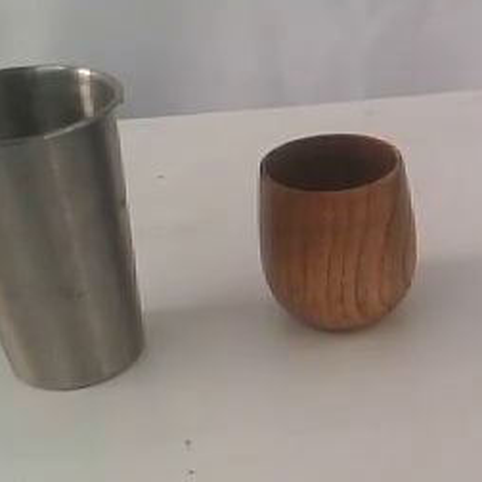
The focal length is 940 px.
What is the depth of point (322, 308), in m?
0.461
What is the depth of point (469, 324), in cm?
48.7
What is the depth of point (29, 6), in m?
0.752
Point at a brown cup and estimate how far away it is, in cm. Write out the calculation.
Position in the image: (335, 215)
Endpoints: (333, 134), (342, 329)
Size in pixels = √((342 - 333)² + (329 - 134)²) = 195 px
Real size ≈ 9.5 cm
Depth = focal length × real size / size in pixels = 940 × 9.5 / 195 = 45.8 cm
